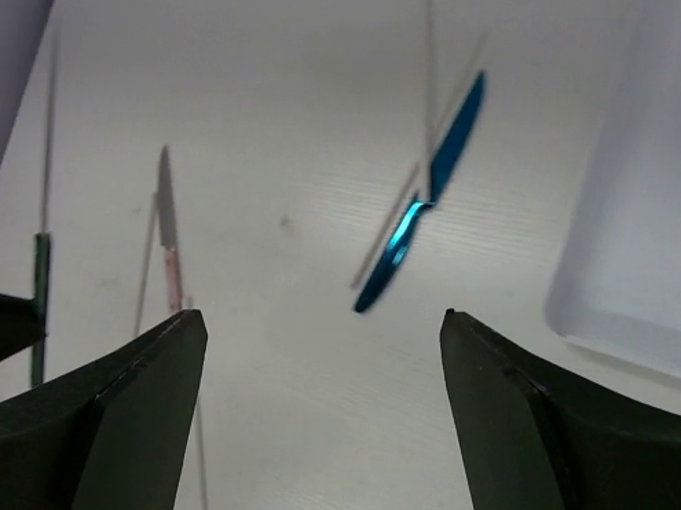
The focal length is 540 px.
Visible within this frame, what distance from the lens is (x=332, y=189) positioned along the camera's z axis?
18.65 inches

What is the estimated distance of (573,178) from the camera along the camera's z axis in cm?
38.8

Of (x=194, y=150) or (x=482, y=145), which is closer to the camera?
(x=482, y=145)

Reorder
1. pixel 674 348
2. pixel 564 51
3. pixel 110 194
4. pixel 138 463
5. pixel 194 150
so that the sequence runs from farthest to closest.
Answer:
1. pixel 110 194
2. pixel 194 150
3. pixel 564 51
4. pixel 674 348
5. pixel 138 463

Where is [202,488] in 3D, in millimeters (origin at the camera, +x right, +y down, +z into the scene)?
(-122, 208, 478)

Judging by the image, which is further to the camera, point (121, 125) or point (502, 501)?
point (121, 125)

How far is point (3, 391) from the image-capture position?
2.055 ft

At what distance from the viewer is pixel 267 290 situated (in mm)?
485

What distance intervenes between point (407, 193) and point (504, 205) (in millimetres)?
77

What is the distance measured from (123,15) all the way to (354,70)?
1.148ft

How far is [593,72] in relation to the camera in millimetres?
394

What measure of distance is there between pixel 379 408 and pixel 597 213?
0.212 metres

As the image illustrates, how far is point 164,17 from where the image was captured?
615 mm

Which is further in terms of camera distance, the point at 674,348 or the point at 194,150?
the point at 194,150

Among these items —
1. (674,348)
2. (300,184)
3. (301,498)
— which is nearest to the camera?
(674,348)

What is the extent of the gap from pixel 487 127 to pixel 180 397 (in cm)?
35.8

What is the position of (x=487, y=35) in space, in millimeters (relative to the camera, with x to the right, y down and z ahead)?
(118, -176, 434)

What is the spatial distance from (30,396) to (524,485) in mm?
81

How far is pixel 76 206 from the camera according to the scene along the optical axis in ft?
2.051

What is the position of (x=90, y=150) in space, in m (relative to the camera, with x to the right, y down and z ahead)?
(-0.299, -0.125, 0.632)

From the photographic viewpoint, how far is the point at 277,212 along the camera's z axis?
0.495 meters

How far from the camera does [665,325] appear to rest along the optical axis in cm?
34.6

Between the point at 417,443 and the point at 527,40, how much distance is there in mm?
317
